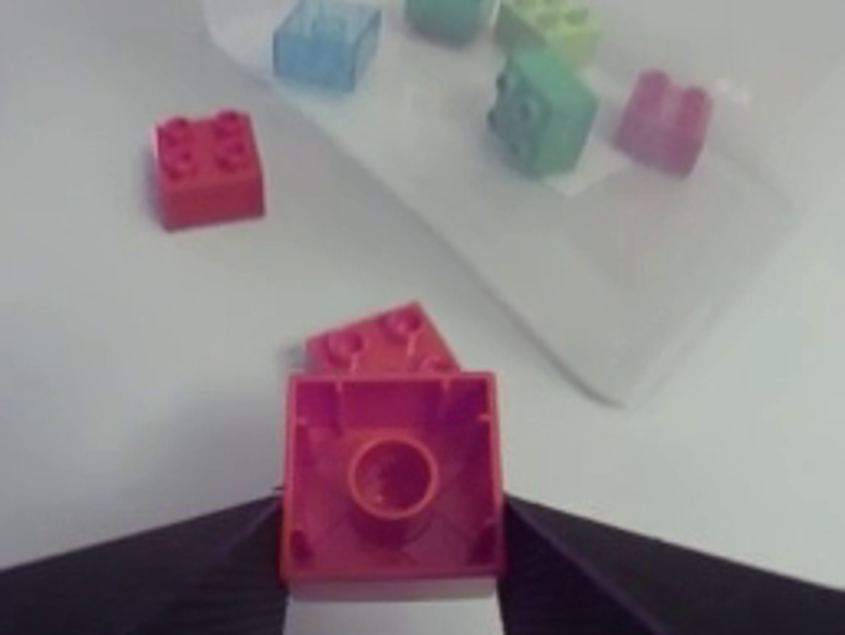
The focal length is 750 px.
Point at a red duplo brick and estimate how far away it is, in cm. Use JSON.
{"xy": [212, 185], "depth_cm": 21.6}
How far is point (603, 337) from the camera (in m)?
0.211
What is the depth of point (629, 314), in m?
0.197
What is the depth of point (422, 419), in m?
0.111
